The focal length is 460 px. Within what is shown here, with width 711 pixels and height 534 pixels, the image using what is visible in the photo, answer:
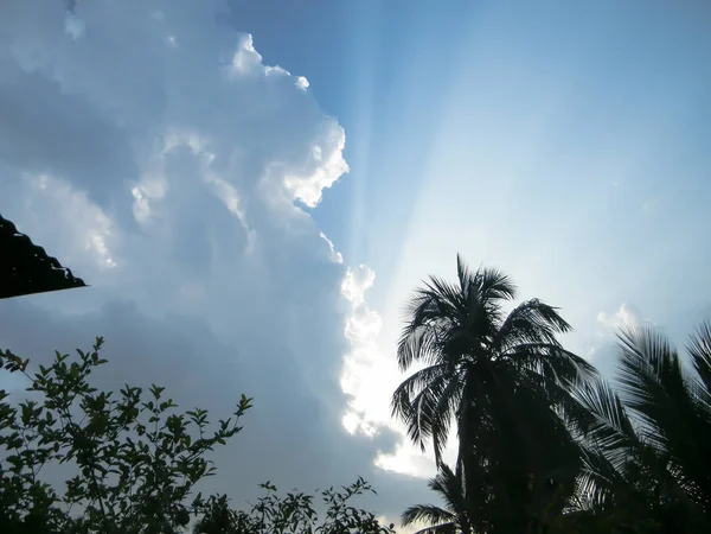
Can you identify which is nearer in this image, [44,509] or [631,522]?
[44,509]

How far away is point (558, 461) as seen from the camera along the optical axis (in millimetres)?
10547

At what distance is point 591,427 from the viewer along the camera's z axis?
9.03 m

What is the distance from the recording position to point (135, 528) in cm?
389

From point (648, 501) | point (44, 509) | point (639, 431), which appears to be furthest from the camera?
point (639, 431)

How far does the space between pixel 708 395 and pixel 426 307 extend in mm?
8395

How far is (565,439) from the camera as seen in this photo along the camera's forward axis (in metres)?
11.5

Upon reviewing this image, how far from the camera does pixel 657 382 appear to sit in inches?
326

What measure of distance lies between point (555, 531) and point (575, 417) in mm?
6287

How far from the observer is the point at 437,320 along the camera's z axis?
15453 mm

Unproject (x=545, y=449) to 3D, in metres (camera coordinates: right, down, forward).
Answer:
(4.67, 4.47, 11.41)

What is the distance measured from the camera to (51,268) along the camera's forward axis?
15.1 feet

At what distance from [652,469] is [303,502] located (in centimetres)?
634

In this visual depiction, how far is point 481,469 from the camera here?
12.9 metres

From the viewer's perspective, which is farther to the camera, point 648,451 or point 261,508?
point 261,508

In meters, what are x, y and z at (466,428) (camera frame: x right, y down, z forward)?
(3.12, 4.55, 13.08)

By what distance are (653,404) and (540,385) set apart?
540 cm

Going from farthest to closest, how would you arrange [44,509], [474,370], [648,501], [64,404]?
[474,370]
[648,501]
[64,404]
[44,509]

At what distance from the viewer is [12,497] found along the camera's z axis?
3678 mm

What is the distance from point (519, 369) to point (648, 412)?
18.9ft

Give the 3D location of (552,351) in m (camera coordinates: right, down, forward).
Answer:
(5.83, 2.50, 13.73)

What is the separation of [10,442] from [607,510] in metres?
7.01

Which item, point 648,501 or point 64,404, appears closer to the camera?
point 64,404
